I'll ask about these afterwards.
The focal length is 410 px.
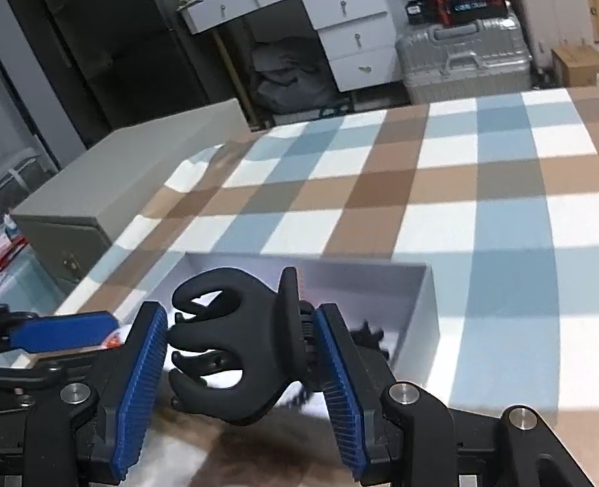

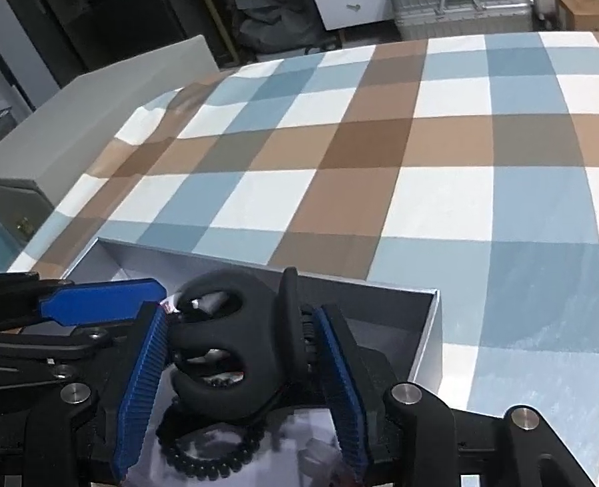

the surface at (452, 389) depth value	15.8 cm.
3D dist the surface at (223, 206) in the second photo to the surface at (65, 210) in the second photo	21.3 cm.
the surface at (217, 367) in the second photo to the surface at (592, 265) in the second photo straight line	18.1 cm.
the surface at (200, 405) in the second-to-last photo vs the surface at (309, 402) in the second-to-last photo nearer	The surface at (200, 405) in the second-to-last photo.
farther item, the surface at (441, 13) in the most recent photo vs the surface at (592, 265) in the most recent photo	The surface at (441, 13) in the most recent photo.
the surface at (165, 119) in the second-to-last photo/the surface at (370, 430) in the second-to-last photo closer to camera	The surface at (370, 430) in the second-to-last photo.
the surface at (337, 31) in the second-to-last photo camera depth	154.6 cm.
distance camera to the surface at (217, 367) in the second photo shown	11.0 cm.
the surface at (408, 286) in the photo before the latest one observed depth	22.2 cm.
